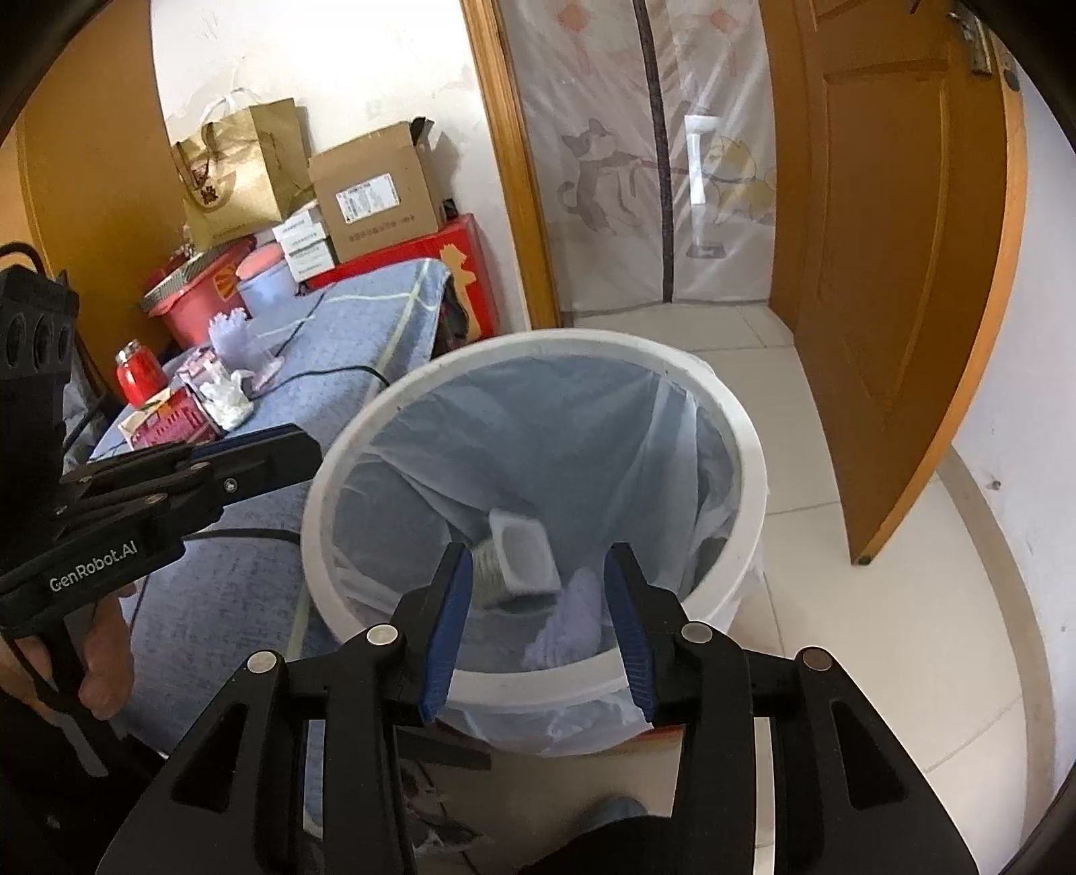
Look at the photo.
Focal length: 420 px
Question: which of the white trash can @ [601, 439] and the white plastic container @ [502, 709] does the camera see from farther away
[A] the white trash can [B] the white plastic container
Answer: [A] the white trash can

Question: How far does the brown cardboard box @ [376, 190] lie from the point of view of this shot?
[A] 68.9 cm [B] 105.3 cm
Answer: [A] 68.9 cm

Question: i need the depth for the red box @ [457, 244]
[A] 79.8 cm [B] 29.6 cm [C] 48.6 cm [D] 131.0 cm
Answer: [A] 79.8 cm

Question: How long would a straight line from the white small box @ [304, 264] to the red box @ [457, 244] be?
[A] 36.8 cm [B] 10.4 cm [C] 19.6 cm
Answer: [A] 36.8 cm

